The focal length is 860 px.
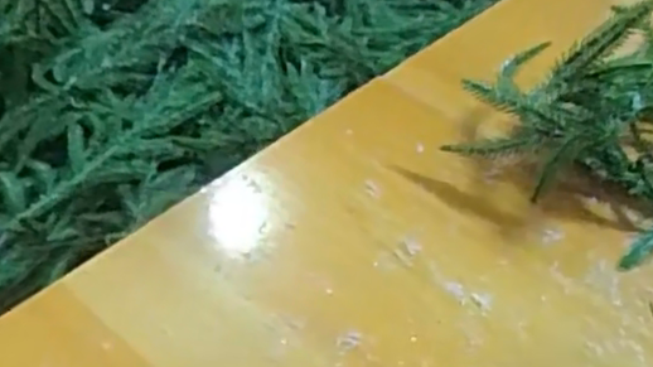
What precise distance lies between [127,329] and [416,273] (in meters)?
0.133

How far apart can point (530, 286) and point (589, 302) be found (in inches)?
1.10

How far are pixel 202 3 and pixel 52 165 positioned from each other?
189 millimetres

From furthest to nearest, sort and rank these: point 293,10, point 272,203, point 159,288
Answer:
point 293,10 > point 272,203 > point 159,288

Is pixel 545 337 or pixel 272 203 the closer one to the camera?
pixel 545 337

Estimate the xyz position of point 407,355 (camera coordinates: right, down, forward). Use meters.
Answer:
(0.036, 0.075, 0.373)

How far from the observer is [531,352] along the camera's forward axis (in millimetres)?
369

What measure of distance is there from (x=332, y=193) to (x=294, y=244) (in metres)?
0.040

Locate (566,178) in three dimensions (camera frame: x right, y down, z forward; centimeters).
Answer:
(12.4, -0.3, 43.6)

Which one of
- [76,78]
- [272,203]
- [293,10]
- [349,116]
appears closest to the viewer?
[272,203]

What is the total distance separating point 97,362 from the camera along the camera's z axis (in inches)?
14.99

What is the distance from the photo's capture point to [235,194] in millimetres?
450

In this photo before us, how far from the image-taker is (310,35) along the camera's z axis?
2.563ft

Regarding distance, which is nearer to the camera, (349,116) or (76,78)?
(349,116)

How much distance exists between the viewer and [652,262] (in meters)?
0.398

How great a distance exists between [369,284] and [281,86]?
1.198 ft

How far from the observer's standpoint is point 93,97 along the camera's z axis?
70.7 centimetres

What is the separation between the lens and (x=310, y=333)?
383 mm

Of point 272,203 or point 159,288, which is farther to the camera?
point 272,203

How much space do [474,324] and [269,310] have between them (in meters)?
0.093

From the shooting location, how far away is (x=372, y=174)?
1.501 ft

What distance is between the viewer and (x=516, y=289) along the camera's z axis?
39.5 centimetres

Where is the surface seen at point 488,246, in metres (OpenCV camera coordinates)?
(0.079, 0.031, 0.417)
